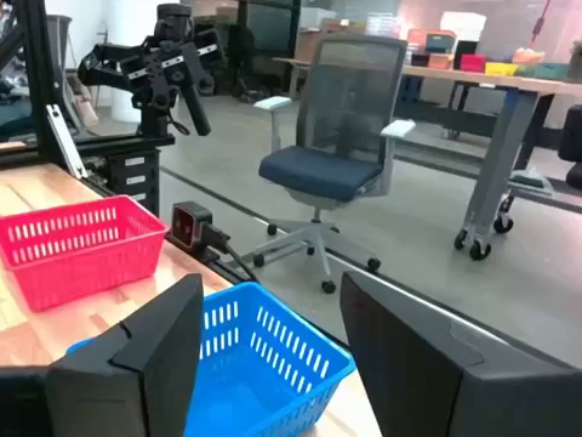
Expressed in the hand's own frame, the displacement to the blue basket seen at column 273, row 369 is 1.9 centimetres right, 15.7 centimetres down and 15.3 centimetres forward.
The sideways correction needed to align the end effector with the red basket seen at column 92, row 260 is 14.5 centimetres left.
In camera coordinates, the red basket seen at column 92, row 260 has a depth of 36.9 centimetres.
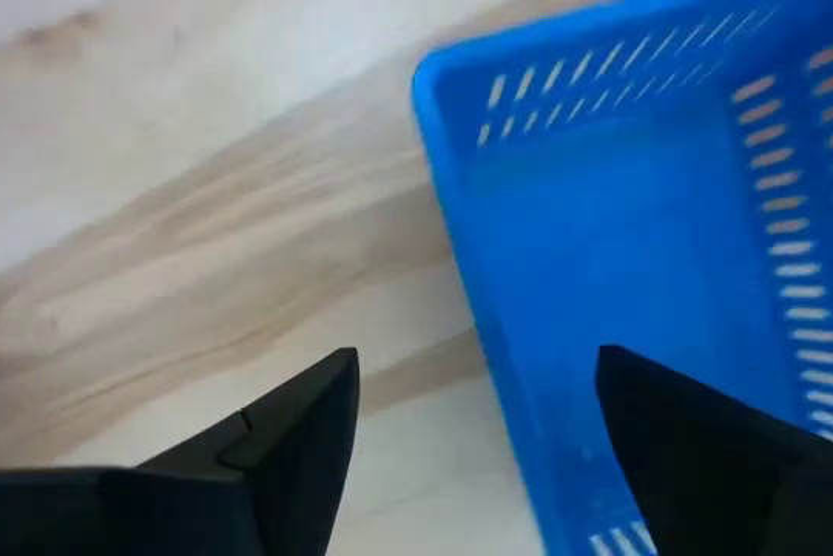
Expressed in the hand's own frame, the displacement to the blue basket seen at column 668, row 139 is 6.8 centimetres right, 4.4 centimetres up and 7.4 centimetres forward.
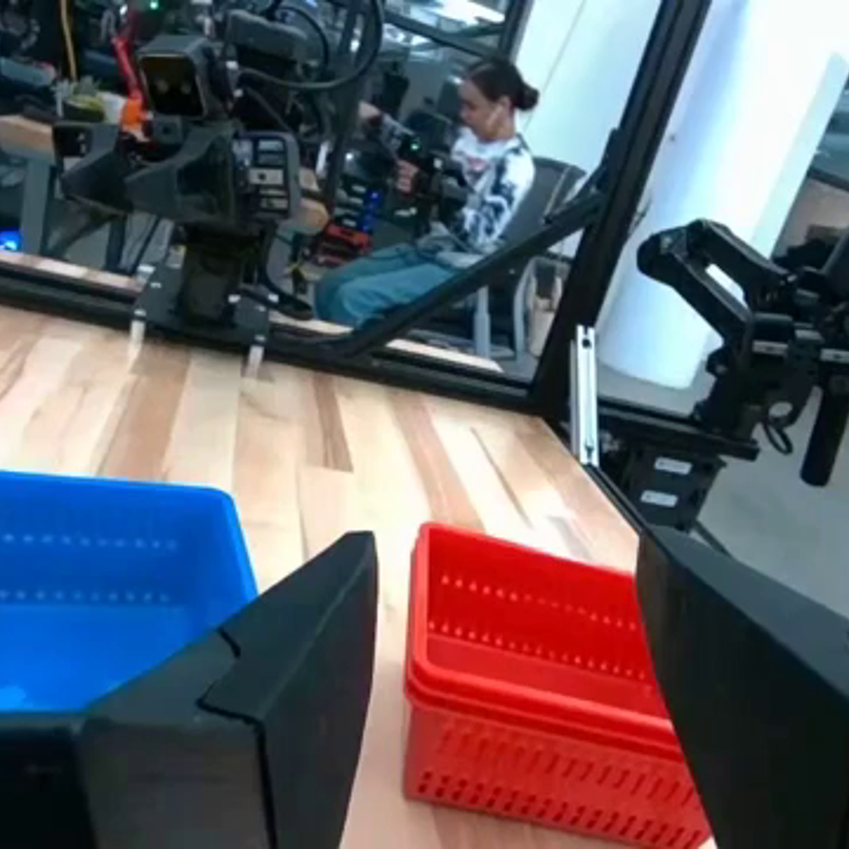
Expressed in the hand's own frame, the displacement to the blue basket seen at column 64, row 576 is 16.8 centimetres left, 11.1 centimetres down and 18.4 centimetres forward.
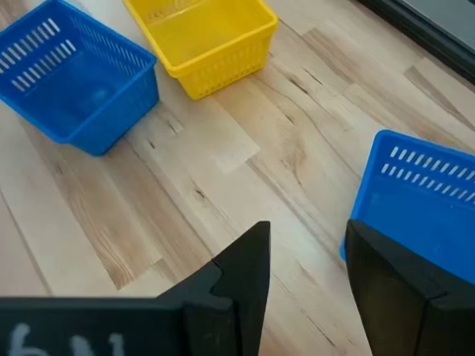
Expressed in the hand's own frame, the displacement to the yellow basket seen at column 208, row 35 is 9.3 centimetres left, 8.1 centimetres up and 32.3 centimetres forward.
